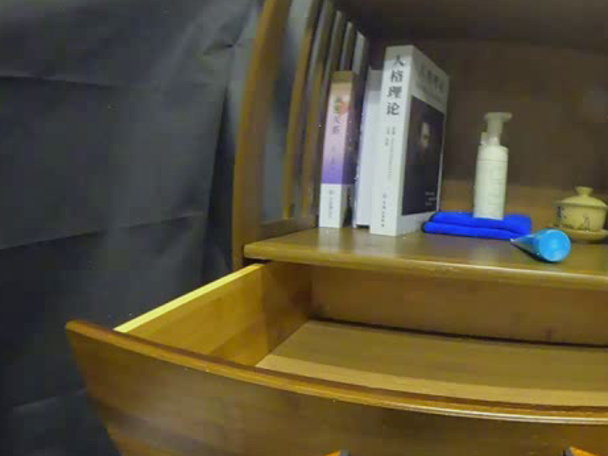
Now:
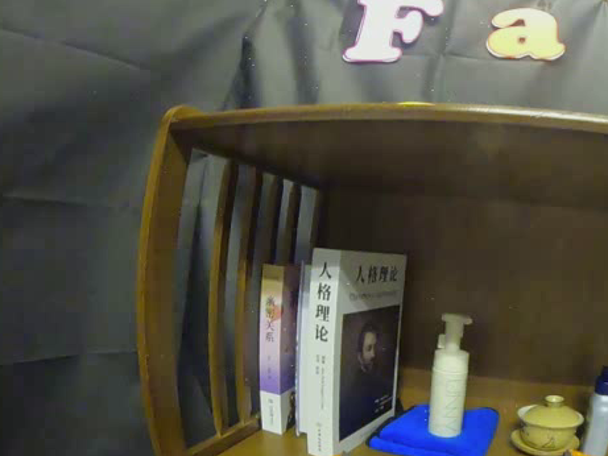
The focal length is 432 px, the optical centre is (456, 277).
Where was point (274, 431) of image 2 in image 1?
[332, 225]
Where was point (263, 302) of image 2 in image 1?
[331, 101]
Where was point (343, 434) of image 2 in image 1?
[404, 211]
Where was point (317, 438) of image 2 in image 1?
[381, 211]
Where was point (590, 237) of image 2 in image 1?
[599, 75]
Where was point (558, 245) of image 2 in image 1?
[573, 80]
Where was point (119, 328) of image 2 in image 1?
[149, 199]
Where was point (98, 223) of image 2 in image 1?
[134, 101]
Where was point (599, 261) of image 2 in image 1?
out of view
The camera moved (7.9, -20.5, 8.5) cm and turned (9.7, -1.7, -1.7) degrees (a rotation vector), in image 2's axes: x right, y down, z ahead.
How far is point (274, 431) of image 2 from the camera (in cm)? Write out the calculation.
Same point in image 1: (332, 225)
Lens distortion: too large to triangulate
Depth ≈ 46.2 cm
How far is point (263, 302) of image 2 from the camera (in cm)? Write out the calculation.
Same point in image 1: (331, 101)
Lens distortion: too large to triangulate
Depth ≈ 45.3 cm
